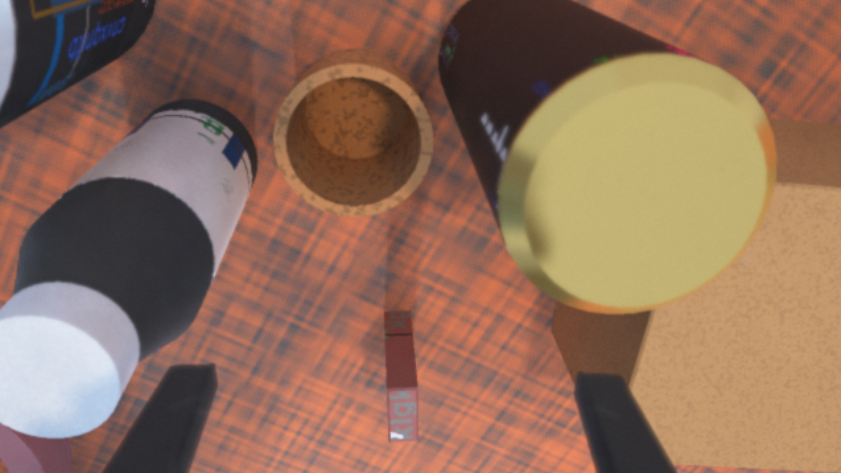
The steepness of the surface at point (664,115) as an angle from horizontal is 0°.
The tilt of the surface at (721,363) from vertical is 90°.
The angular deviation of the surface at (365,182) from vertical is 4°.
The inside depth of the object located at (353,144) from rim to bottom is 3.9 centimetres.
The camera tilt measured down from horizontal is 64°.
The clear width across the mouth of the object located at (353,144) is 4.2 centimetres.
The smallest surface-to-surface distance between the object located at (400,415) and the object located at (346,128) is 6.4 centimetres.
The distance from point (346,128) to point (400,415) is 10.6 centimetres.
